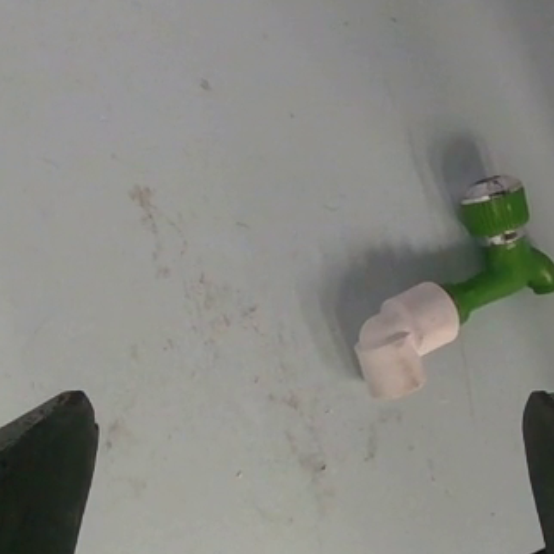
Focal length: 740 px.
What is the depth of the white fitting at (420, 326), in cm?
41.7
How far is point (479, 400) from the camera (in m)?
0.468
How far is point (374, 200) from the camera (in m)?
0.440
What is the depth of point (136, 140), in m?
0.384
